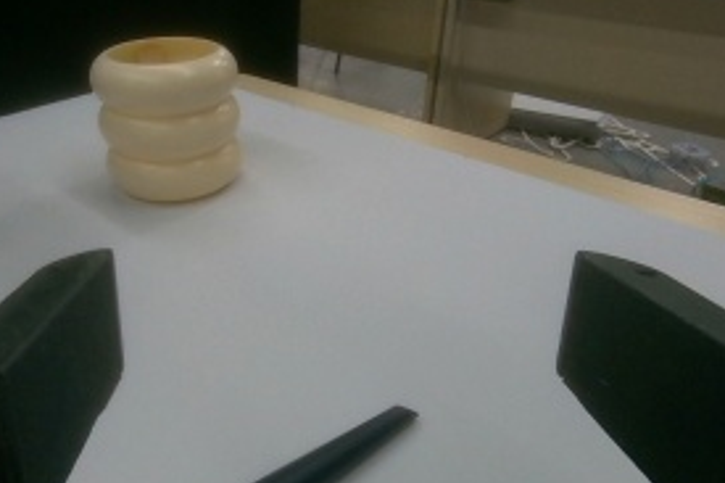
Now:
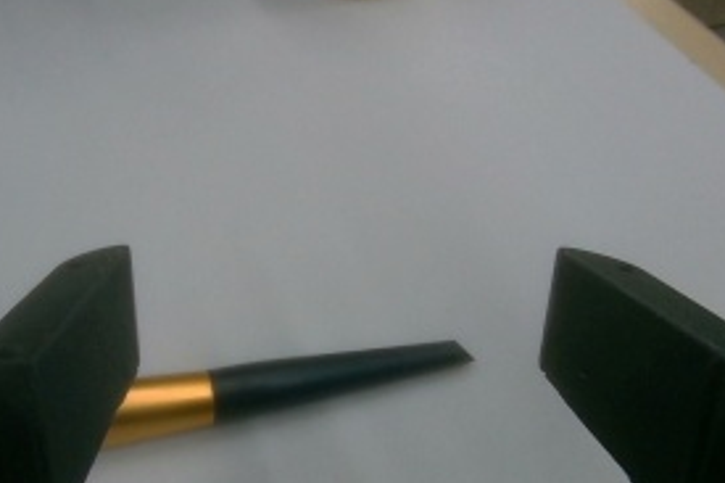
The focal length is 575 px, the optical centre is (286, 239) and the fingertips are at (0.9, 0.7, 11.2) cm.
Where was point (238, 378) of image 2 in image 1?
out of view
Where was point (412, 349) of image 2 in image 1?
[367, 425]
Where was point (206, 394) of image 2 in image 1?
out of view
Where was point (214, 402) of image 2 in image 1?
out of view
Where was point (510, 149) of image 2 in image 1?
[379, 258]
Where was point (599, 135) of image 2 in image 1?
[440, 224]
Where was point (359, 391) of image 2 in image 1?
[341, 481]
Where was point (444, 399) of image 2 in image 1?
[411, 461]
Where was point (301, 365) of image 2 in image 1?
[285, 473]
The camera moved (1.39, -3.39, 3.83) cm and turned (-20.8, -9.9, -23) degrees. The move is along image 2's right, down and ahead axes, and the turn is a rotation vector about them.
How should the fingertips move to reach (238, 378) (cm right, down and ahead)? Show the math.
Same point in image 1: out of view, so can't triangulate
Estimated depth ≈ 18.4 cm
Right of the camera = (x - centre x) × depth / focal length = (238 - 286) × 18.4 / 575 = -1.5 cm
Down from the camera = (y - centre y) × depth / focal length = (378 - 239) × 18.4 / 575 = 4.4 cm
Offset = (right, down, depth) - fingertips = (-1.5, 4.4, 18.4) - (0.9, 0.7, 11.2) = (-2.4, 3.7, 7.2) cm
Is that point where the fingertips would close? no
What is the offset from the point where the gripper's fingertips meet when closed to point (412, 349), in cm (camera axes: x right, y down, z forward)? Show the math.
Same point in image 1: (367, 425)
Lens distortion: small
Without the rotation = (367, 425) rotated by (20.8, 9.9, 23) degrees = (425, 253)
Shift in y = 253 - 349 = -96 px
Pixels from centre = 253 - 239 = 14 px
Depth = (focal length × move down - pixels from centre × move ahead) / shift = (575 × (-3.39) - 14 × 3.83) / (-96) = (-1949.25 - 53.62) / (-96) = -2002.87 / (-96) = 20.9 cm
Right of the camera = (x - centre x) × depth / focal length = (412 - 286) × 20.9 / 575 = 4.6 cm
Down from the camera = (y - centre y) × depth / focal length = (349 - 239) × 20.9 / 575 = 4.0 cm
Offset = (right, down, depth) - fingertips = (4.6, 4.0, 20.9) - (0.9, 0.7, 11.2) = (3.7, 3.3, 9.7) cm
Is that point where the fingertips would close? no
